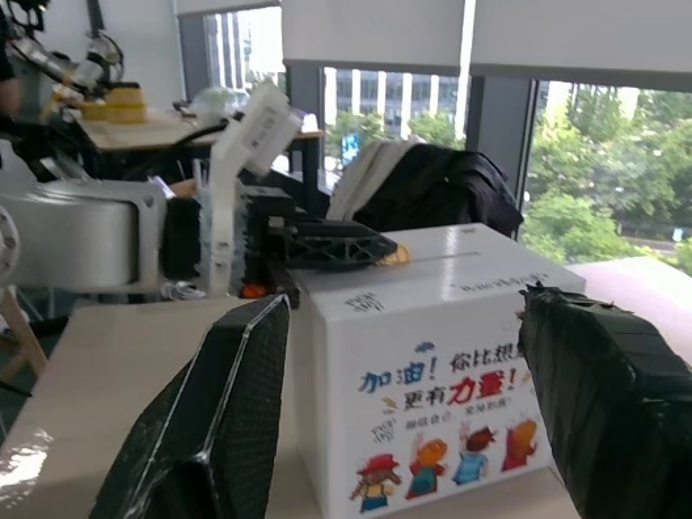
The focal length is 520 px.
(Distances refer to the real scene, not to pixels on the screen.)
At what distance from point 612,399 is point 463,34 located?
106.5 cm

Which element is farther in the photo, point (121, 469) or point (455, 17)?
point (455, 17)

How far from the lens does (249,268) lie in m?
0.295

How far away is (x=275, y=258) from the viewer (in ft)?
0.980

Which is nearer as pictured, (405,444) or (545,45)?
(405,444)

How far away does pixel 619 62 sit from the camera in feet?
2.478

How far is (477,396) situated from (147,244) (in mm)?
210

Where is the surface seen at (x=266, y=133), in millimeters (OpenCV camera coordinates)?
(-41, -65, 270)

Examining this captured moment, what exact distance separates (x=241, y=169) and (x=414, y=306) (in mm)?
117

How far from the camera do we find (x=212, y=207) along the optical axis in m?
0.269

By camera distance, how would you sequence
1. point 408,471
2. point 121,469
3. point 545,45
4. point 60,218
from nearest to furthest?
point 121,469
point 60,218
point 408,471
point 545,45

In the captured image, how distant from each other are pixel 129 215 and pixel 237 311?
0.203m

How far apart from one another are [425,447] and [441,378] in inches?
1.96

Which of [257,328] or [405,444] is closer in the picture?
[257,328]

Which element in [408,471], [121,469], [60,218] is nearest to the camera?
[121,469]

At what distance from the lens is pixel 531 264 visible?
0.335m

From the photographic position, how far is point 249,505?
2.77 inches

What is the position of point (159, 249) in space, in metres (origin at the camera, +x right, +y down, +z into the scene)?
(-0.102, -0.005, 0.283)

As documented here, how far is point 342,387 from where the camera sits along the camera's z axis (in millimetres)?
280

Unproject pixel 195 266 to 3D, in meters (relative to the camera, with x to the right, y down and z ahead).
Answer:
(-0.084, 0.004, 0.293)

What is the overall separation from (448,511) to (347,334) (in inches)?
5.91

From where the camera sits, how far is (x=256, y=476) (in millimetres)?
73

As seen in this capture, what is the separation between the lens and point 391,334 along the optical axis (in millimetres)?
277
